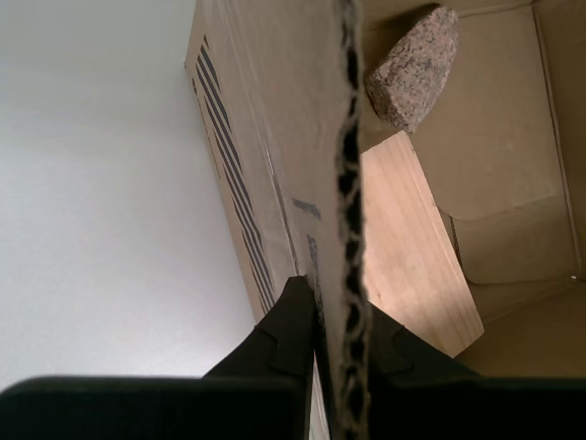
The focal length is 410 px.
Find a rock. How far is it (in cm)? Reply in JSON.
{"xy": [407, 83], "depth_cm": 20.4}
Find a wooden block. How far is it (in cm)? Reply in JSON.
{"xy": [414, 280], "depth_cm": 19.4}
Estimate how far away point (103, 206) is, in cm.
19.4
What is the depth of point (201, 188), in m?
0.206
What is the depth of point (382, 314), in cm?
8.2
